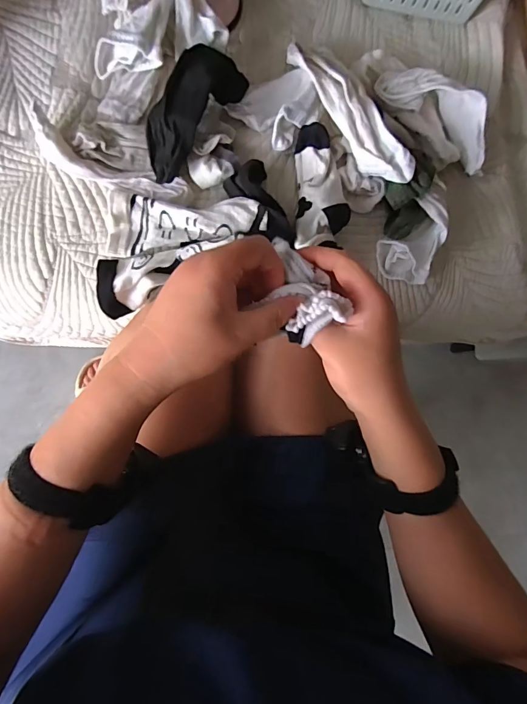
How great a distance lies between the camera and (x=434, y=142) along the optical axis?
0.47 m

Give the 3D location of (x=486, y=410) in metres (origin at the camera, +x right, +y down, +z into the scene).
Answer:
(0.569, 0.150, 0.979)

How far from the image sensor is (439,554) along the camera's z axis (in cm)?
30.9

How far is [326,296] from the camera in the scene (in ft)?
0.95

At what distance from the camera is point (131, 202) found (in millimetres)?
437

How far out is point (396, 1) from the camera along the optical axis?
49.3 cm

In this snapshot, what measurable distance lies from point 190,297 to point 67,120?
0.34 metres

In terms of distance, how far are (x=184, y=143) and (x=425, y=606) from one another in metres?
0.50

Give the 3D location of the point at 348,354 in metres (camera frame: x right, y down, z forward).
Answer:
(0.064, 0.002, 0.291)

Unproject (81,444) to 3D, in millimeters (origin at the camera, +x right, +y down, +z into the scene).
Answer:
(-122, 61, 256)

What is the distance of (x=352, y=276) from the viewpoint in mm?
299

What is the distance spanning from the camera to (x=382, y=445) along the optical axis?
0.30 m

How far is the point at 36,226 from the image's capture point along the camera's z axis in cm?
44.3

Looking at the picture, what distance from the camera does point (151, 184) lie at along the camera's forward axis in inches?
17.68

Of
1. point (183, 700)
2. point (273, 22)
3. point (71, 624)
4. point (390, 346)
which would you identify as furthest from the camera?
point (273, 22)

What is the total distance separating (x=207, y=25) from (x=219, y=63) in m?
0.04

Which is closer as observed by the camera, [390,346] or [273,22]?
[390,346]

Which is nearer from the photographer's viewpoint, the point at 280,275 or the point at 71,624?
the point at 280,275

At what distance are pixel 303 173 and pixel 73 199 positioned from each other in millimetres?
271

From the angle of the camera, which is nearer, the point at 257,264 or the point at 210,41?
the point at 257,264

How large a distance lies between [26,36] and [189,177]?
0.826 feet

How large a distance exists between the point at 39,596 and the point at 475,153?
2.062ft

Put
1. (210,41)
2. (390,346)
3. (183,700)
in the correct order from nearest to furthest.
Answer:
(183,700)
(390,346)
(210,41)
